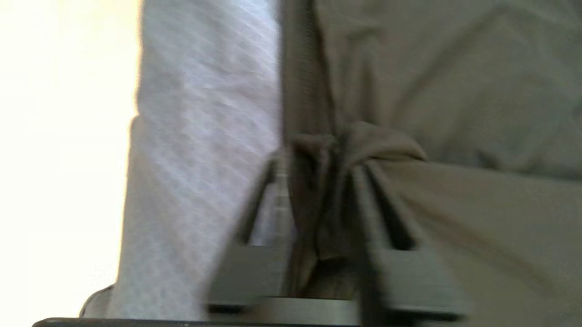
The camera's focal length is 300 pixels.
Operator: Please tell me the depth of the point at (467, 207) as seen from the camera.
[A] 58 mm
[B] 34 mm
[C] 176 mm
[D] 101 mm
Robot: C
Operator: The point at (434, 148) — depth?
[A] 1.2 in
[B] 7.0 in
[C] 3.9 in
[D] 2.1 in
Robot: B
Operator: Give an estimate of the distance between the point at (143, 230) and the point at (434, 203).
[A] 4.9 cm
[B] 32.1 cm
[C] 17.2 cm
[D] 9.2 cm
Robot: C
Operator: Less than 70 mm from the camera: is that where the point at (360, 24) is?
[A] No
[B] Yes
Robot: A
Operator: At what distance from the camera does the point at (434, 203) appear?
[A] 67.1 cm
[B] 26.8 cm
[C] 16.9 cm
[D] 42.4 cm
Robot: C
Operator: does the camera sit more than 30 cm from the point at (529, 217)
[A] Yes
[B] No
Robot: B
